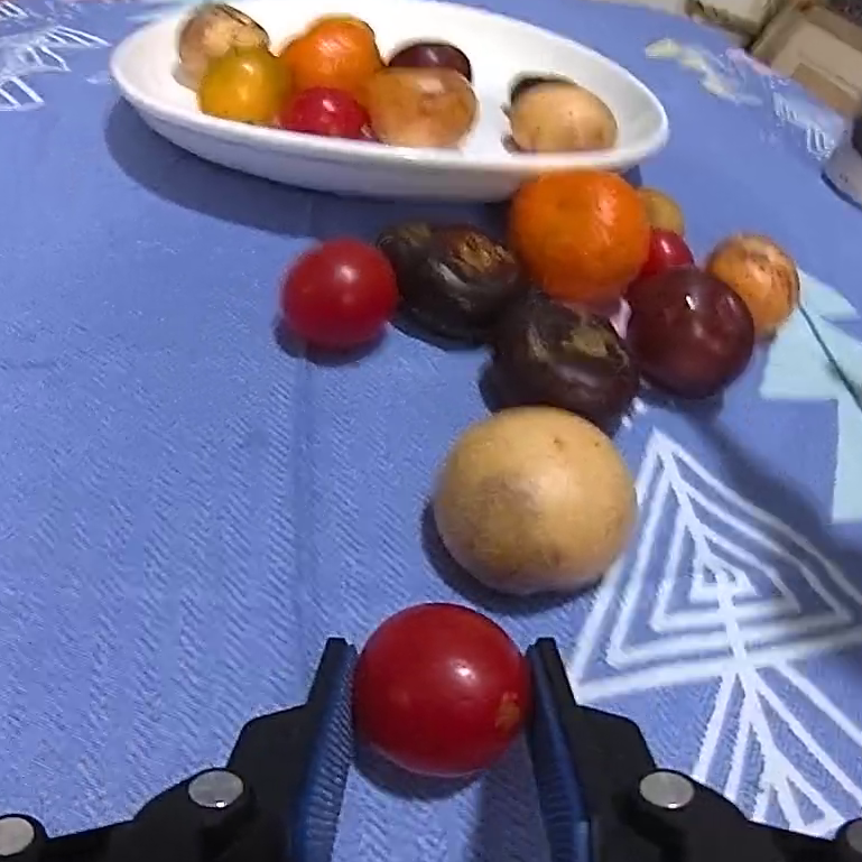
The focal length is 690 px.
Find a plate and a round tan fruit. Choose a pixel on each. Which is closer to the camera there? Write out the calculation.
Plate: at (482, 169), depth: about 20.1 cm
Round tan fruit: at (533, 503), depth: about 13.3 cm
Depths: 13.3 < 20.1
Closer: round tan fruit
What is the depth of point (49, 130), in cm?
25.1
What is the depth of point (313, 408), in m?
0.173
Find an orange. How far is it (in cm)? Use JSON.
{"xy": [575, 225], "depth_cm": 19.5}
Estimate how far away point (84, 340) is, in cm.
17.3
